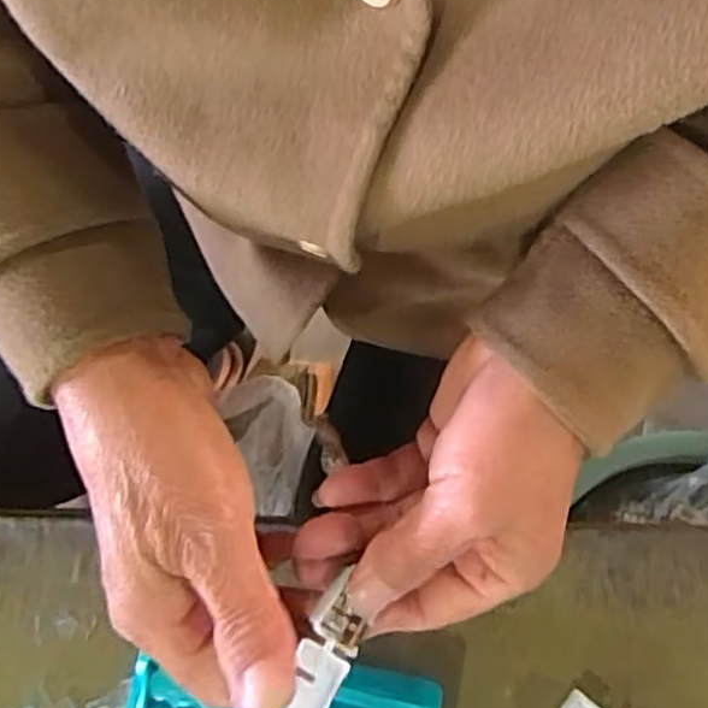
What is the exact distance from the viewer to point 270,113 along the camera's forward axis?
23.5 centimetres

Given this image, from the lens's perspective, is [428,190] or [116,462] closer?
[428,190]

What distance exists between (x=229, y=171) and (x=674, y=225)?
0.507 feet

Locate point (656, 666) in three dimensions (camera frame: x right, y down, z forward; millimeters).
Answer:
(139, 136, 348)

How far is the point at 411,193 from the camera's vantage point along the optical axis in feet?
0.736

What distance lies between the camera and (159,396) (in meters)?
0.259

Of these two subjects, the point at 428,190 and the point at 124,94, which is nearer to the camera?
the point at 428,190

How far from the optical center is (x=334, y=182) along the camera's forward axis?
23.0 cm

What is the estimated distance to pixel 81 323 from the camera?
0.835 ft

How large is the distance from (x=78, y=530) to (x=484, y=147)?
0.277 m

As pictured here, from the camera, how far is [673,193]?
0.240 metres

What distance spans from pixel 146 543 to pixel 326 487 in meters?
0.066

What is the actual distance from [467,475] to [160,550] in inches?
3.97

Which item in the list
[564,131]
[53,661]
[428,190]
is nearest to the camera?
[564,131]

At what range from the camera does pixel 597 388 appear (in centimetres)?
24.9

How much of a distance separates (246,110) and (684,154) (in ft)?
0.503

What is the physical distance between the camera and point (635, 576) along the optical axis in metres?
0.348

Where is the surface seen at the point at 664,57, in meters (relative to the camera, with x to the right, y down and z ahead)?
(0.077, -0.074, 0.164)

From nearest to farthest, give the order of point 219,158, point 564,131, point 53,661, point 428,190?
1. point 564,131
2. point 428,190
3. point 219,158
4. point 53,661

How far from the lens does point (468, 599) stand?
28.2 cm

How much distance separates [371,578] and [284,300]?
173 millimetres

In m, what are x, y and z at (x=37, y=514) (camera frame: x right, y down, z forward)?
(-0.149, 0.071, 0.386)

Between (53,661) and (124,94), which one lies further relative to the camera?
(53,661)
